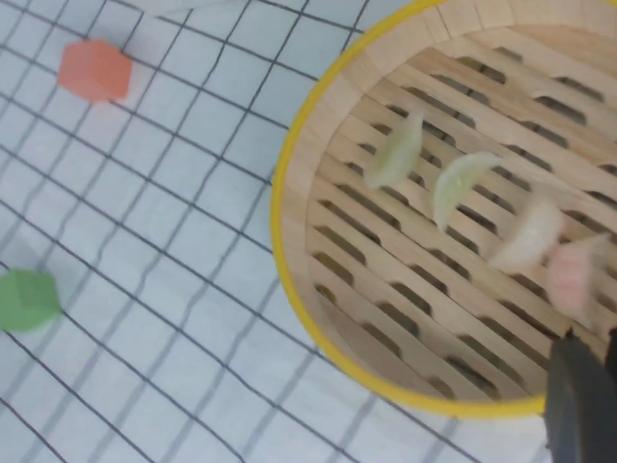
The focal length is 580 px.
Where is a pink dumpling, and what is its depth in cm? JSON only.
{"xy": [570, 280], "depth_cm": 27.3}
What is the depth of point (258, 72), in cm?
39.5
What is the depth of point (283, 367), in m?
0.36
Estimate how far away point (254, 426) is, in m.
0.36
